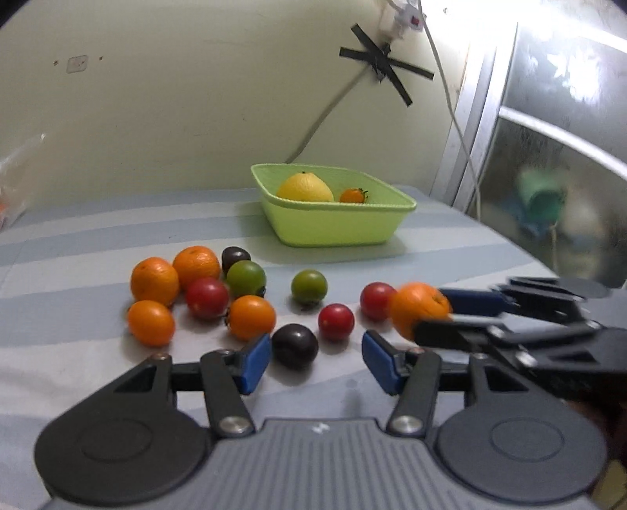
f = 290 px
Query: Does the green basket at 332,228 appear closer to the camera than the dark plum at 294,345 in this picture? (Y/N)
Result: N
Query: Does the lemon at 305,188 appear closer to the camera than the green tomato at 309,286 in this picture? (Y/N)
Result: N
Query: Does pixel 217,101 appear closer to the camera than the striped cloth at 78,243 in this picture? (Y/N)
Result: N
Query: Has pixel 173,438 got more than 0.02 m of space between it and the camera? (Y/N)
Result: Y
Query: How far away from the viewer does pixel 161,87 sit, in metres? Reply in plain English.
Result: The distance between the lens and pixel 161,87 is 0.307 m.
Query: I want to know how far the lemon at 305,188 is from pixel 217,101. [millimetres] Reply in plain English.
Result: The lemon at 305,188 and pixel 217,101 sit about 222 mm from each other.
